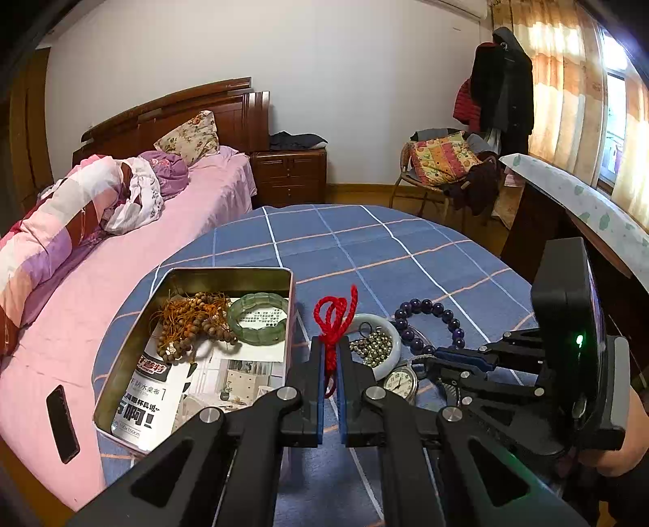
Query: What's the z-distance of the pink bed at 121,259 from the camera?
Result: 57.9 cm
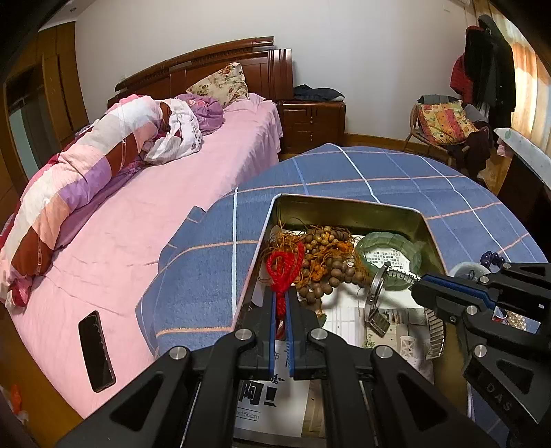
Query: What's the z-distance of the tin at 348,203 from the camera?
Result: 19.1 cm
